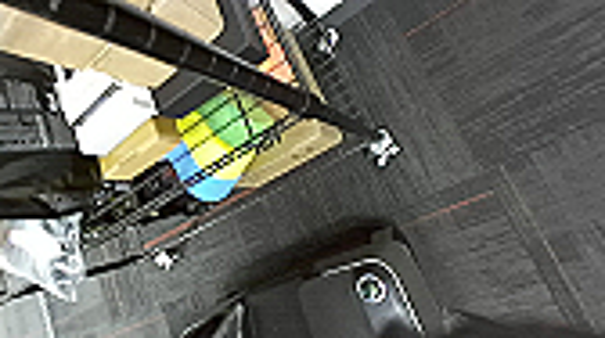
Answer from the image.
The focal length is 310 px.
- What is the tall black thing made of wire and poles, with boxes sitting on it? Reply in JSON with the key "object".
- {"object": "wire shelving rack"}
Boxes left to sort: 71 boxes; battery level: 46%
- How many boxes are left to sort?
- 71 boxes
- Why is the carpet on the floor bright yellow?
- It isn't yellow; the carpet is dark grey.
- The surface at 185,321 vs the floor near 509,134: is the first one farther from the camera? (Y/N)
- Y
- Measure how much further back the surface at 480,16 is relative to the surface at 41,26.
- Estimated 49.9 centimetres.
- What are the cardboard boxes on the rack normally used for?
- They are normally used for storing or shipping things.
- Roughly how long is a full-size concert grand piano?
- About 2.7 metres
